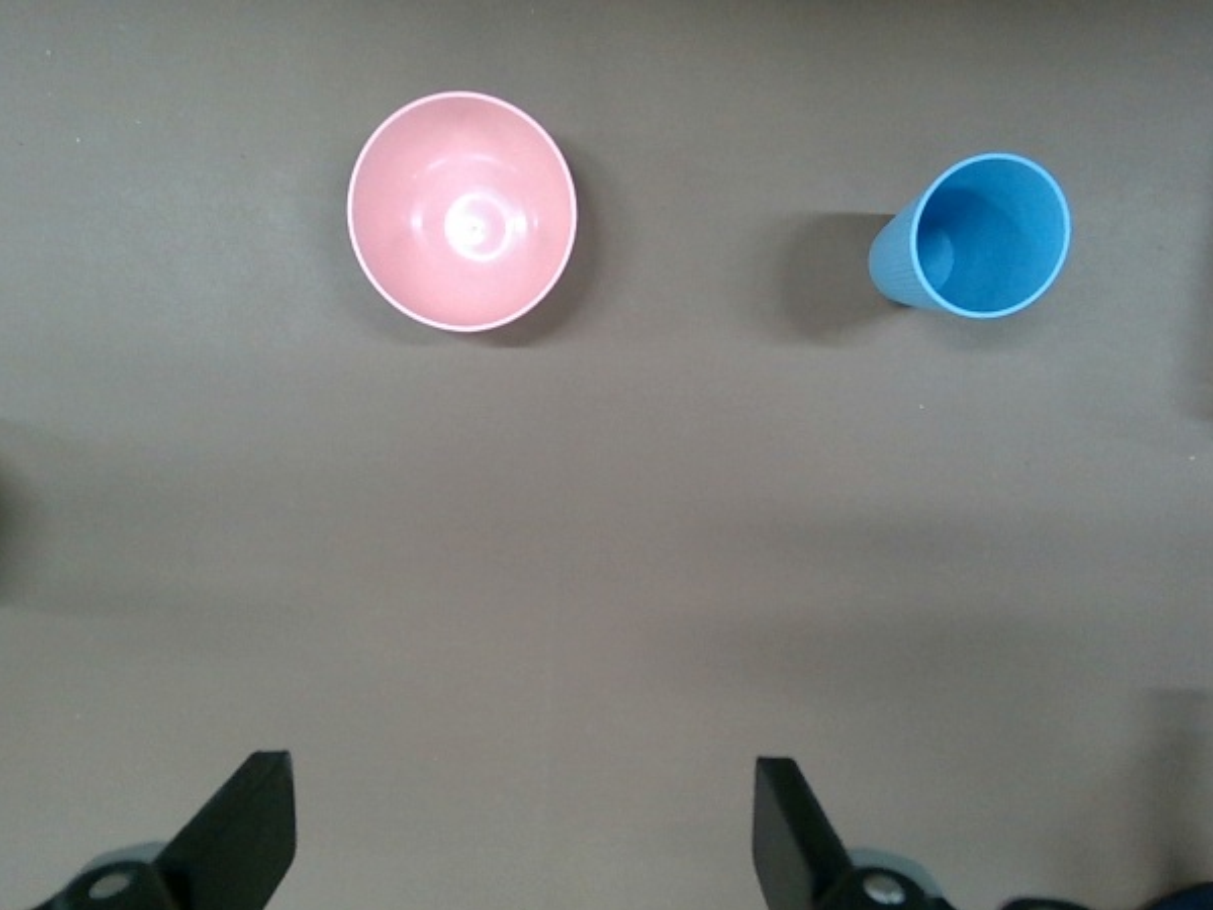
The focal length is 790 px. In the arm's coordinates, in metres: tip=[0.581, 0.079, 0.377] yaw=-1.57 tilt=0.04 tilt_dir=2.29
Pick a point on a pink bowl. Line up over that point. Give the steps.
Pink bowl: at (463, 207)
Where the gripper would land: (579, 496)
Offset right in the image ≈ -0.070 m
Offset up in the image ≈ 0.189 m
Image right, in the arm's axes = (cos(yaw), sin(yaw)) = (cos(-1.57), sin(-1.57)) = (0.001, -1.000)
Image up, in the arm's axes = (-sin(yaw), cos(yaw)) = (1.000, 0.001)
Move = offset right * image right + offset up * image up = -0.070 * (0.001, -1.000) + 0.189 * (1.000, 0.001) = (0.189, 0.070) m
Goal = tip + move = (0.581, 0.079) + (0.189, 0.070) = (0.770, 0.149) m
Distance to move = sqrt(0.189^2 + 0.070^2) = 0.202 m
Lined up to begin with (within 0.02 m)? 0.202 >= 0.02, so no
